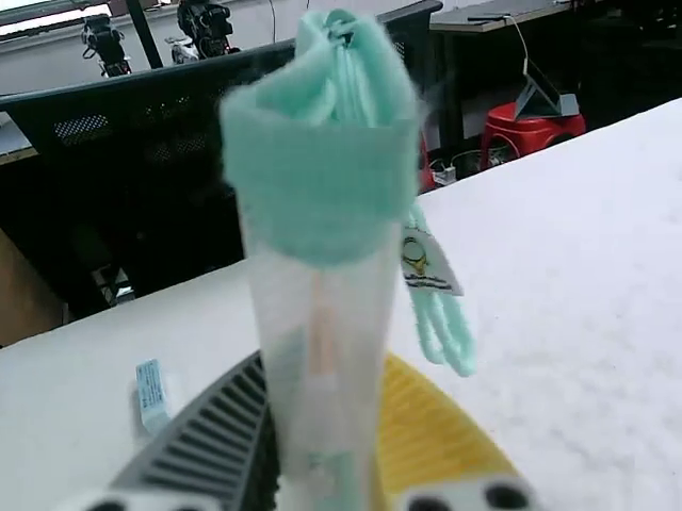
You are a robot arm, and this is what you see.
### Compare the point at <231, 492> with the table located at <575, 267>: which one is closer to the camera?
point at <231, 492>

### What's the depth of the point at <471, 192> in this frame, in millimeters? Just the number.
516

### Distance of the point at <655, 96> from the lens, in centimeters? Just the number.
153

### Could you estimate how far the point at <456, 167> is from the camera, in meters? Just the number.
2.09

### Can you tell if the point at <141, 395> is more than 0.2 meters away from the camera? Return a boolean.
True

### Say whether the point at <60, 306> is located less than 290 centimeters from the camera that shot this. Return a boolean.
True

